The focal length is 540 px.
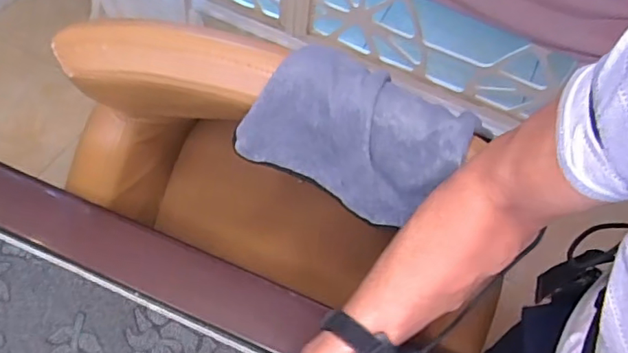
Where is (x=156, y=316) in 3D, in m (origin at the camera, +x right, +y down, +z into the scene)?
(-0.181, 0.162, 0.627)

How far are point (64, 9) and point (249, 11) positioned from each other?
0.682 meters

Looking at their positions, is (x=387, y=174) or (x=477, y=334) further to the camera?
(x=477, y=334)

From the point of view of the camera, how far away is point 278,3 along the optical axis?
1.794 metres

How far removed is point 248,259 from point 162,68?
0.472 m

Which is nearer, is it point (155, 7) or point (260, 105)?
point (260, 105)

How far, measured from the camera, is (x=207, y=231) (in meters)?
0.968

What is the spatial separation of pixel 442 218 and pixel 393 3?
134.0 centimetres

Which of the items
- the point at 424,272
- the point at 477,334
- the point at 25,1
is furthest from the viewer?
the point at 25,1

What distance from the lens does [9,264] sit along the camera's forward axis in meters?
0.644

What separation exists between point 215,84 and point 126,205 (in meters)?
0.384

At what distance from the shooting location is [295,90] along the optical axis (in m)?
0.552

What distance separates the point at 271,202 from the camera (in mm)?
982

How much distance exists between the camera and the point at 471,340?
2.481ft

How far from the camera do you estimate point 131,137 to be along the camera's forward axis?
815mm

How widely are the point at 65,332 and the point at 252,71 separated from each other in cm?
35.7

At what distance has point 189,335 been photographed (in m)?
0.619

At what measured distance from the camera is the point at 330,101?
1.801 feet

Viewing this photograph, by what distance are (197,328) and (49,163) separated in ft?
4.068

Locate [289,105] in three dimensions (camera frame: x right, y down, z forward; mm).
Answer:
(-25, -73, 559)

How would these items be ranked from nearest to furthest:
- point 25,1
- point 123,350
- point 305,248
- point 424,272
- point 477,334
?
point 424,272 → point 123,350 → point 477,334 → point 305,248 → point 25,1

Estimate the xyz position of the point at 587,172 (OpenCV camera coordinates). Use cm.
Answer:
(17.5, -0.3, 34.9)

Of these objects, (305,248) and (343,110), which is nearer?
(343,110)
